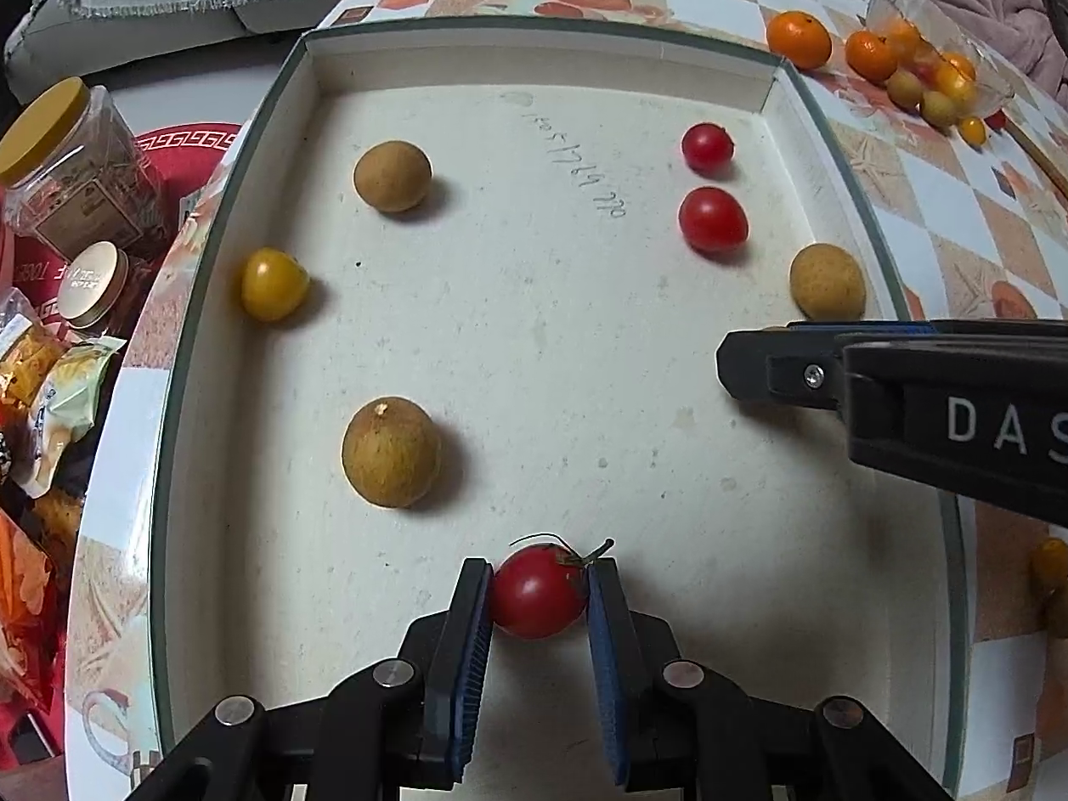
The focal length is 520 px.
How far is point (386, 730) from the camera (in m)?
0.069
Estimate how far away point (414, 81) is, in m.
0.183
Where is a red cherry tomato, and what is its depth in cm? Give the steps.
Pixel: (539, 593)
Edge pixels: (531, 544), (542, 638)
Size in pixels = √((542 - 531)² + (638 - 544)²) = 95 px
Real size ≈ 2.2 cm
Distance from the camera = focal length × real size / size in pixels = 520 × 2.2 / 95 = 12.0 cm
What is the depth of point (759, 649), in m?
0.132
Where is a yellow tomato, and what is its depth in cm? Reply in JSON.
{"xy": [272, 284], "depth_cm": 13.3}
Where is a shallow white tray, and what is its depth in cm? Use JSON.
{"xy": [535, 50], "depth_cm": 17.3}
